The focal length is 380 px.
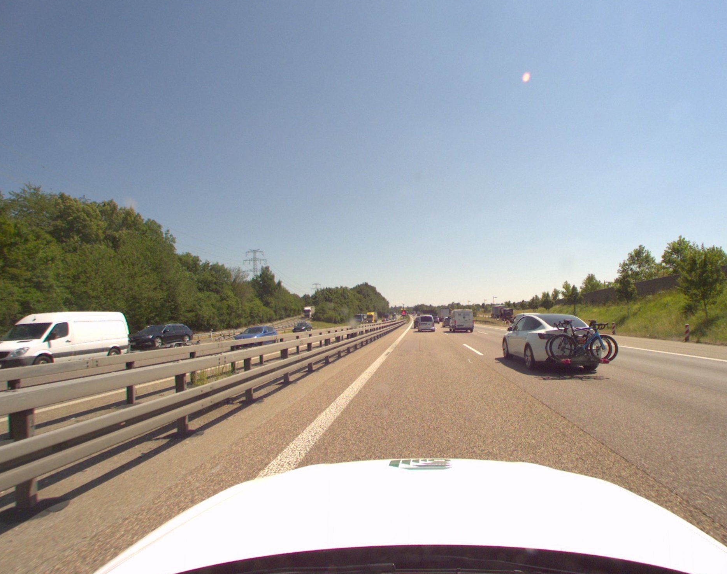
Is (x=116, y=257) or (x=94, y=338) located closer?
(x=94, y=338)

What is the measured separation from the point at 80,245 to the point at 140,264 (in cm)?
966

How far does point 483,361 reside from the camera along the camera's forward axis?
1254 centimetres

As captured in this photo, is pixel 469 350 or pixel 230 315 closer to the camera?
pixel 469 350

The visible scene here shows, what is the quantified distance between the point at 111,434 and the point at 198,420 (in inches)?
90.8

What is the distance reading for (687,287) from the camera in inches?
957

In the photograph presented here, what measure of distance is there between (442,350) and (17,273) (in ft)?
127

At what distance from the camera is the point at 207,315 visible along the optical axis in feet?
219

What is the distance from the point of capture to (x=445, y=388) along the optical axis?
310 inches

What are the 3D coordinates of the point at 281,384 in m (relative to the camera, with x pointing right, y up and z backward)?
(-1.83, -2.28, -9.04)

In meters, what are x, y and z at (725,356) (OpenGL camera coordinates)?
(13.21, -2.45, -11.91)

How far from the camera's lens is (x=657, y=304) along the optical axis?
35.2 meters

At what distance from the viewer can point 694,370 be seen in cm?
905

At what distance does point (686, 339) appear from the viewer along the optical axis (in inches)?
771

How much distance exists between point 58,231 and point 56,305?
1932 centimetres

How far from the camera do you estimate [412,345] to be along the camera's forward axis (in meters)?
20.6

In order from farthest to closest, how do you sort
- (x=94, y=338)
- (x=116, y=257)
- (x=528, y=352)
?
(x=116, y=257) → (x=94, y=338) → (x=528, y=352)

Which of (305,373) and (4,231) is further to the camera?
(4,231)

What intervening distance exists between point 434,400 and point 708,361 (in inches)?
416

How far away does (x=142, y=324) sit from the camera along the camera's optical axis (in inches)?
932

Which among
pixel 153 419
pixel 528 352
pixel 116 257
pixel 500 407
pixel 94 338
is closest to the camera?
pixel 153 419

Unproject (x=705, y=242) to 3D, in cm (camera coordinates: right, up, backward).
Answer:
(2386, 314, -2349)

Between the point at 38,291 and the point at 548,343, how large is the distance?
148ft
